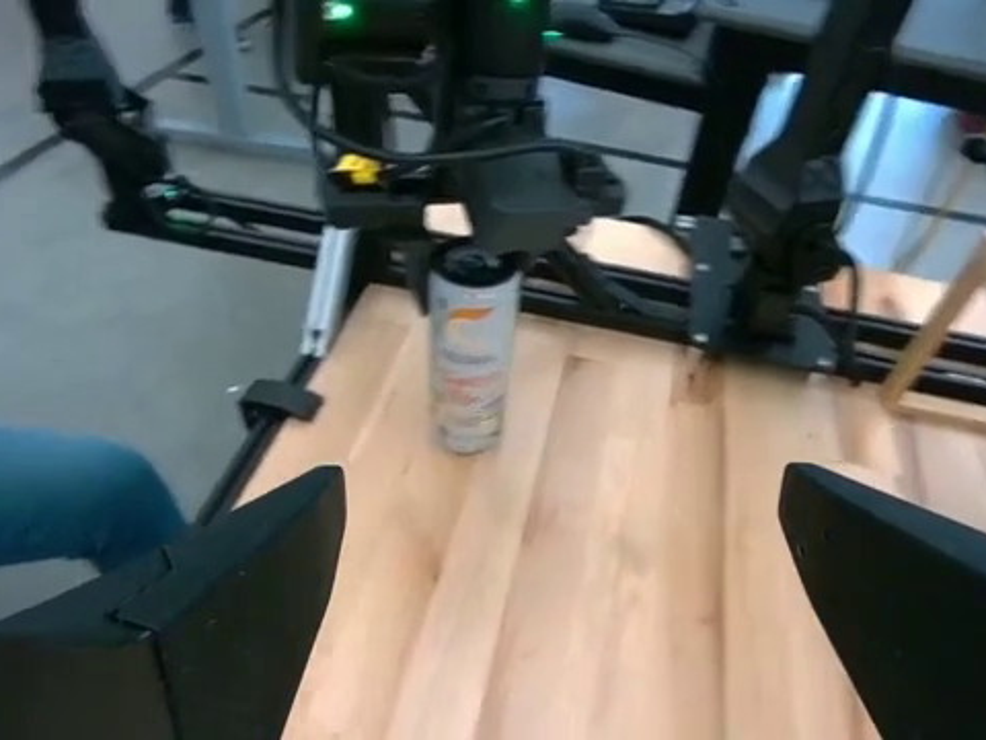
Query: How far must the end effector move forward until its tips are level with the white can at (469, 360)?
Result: roughly 32 centimeters
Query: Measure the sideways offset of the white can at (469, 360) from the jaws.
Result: 4 centimeters left
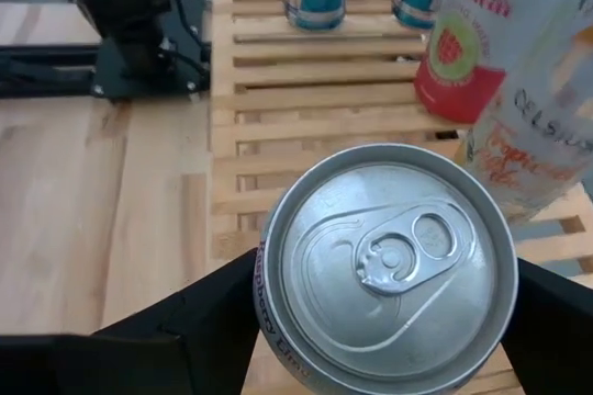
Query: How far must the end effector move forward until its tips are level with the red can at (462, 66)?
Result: roughly 14 centimeters
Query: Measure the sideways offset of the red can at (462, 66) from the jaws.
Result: 6 centimeters right
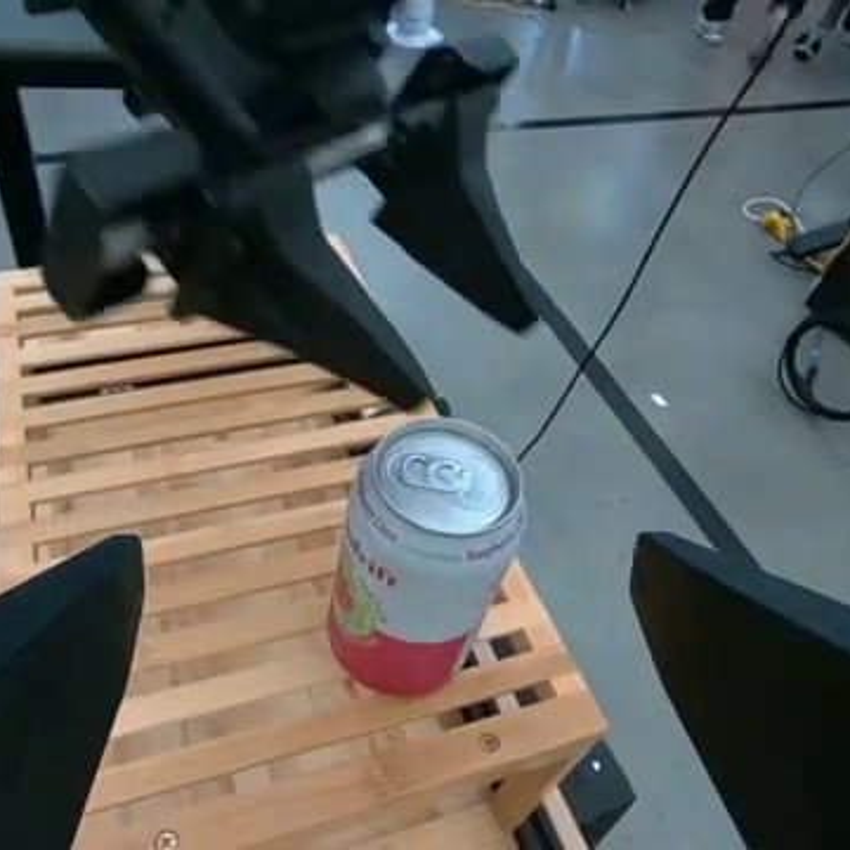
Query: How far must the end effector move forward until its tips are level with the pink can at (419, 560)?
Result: roughly 14 centimeters
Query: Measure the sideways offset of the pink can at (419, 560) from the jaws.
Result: 2 centimeters right
